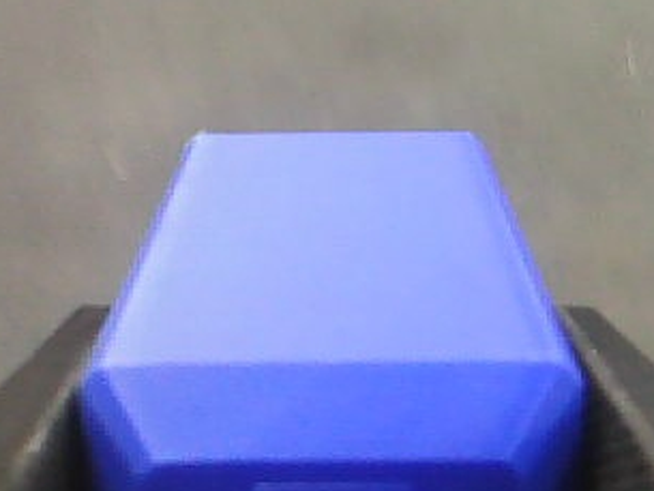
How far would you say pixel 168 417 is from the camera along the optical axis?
0.093 meters

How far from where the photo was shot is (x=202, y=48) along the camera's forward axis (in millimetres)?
571

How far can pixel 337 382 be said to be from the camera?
0.311 ft

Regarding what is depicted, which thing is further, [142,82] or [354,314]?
[142,82]

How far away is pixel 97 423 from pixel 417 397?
28 mm

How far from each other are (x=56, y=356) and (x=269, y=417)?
0.029 meters

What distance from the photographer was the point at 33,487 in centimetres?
8.8

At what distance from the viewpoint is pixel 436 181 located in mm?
130

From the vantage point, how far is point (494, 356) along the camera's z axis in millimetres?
99

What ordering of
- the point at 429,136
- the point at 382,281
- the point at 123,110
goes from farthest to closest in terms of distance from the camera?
the point at 123,110 → the point at 429,136 → the point at 382,281

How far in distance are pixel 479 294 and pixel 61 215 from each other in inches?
16.32

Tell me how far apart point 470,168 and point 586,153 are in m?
0.400

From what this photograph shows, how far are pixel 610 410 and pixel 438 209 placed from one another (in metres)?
0.036

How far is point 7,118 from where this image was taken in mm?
538

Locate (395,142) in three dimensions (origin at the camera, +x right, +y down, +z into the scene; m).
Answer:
(0.009, -0.014, 0.141)

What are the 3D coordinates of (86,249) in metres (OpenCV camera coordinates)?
(-0.108, 0.002, 0.486)

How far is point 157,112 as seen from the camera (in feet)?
1.771

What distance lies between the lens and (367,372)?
9.6 cm

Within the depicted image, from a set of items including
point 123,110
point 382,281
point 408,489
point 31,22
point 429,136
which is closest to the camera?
point 408,489

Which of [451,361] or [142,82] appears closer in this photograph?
[451,361]

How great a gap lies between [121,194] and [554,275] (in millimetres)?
204

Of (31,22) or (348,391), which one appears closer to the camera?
(348,391)

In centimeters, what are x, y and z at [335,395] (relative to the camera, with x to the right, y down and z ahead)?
(0.1, 1.3, 9.3)
